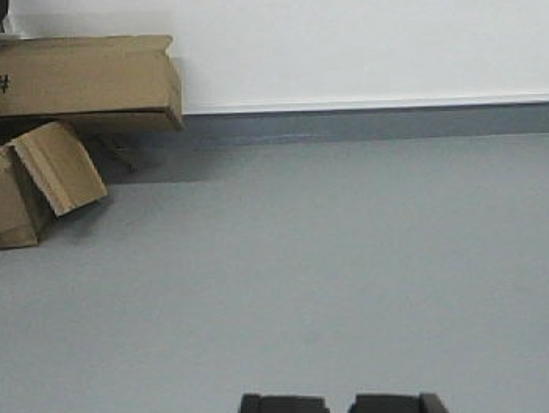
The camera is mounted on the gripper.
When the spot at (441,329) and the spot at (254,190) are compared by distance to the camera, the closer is the spot at (441,329).
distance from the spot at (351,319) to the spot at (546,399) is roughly 0.4m
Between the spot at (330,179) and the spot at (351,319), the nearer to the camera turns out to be the spot at (351,319).
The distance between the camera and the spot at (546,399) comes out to 1.4m.
